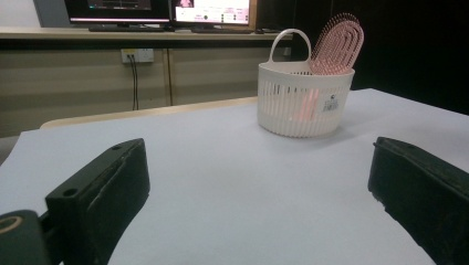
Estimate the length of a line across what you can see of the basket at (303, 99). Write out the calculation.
Actual size ~ 13.8 cm
Opposite edges: (259, 73), (344, 99)
Apparent size = sqrt((344 - 259)**2 + (99 - 73)**2) = 89 px
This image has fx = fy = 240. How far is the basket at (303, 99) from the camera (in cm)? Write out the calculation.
Distance from the camera = focal length * actual size / apparent size = 240 * 13.8 / 89 = 37.2 cm
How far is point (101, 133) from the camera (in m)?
0.366
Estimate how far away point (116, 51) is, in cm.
127.5
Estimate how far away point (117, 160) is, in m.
0.074
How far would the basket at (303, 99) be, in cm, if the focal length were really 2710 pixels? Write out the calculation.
Distance from the camera = focal length * actual size / apparent size = 2710 * 13.8 / 89 = 420.2 cm
